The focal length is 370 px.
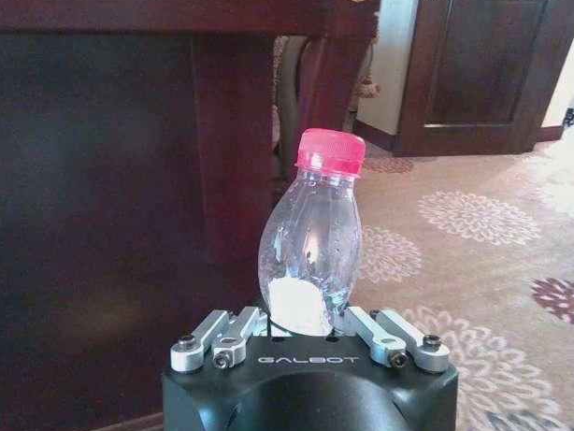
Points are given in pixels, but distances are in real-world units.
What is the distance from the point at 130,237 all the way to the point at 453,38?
1.774 m

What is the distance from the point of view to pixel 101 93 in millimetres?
642

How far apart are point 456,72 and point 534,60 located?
42.6cm

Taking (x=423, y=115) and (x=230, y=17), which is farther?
(x=423, y=115)

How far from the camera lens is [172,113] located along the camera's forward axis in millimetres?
716

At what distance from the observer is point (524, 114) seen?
6.888ft

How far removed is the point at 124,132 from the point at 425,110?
67.25 inches

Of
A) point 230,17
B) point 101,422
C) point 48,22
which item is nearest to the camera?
point 48,22

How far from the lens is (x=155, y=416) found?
0.612 m

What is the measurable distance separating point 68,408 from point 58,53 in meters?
0.577

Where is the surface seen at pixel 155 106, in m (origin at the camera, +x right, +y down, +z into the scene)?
(-0.252, -0.210, 0.696)

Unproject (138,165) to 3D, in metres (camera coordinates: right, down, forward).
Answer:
(-0.300, -0.100, 0.734)

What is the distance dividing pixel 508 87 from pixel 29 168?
87.85 inches

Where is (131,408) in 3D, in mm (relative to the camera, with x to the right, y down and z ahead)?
(-258, 319, 590)

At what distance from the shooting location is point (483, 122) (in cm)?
206.9

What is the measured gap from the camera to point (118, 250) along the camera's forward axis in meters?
0.800

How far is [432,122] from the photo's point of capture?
6.618ft

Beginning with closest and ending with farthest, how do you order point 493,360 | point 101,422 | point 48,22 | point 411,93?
1. point 48,22
2. point 101,422
3. point 493,360
4. point 411,93

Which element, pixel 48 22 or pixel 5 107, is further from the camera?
pixel 5 107

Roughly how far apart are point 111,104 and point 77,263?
35.2 centimetres

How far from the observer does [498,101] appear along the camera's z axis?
2032 millimetres

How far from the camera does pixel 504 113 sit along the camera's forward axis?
2.068 metres
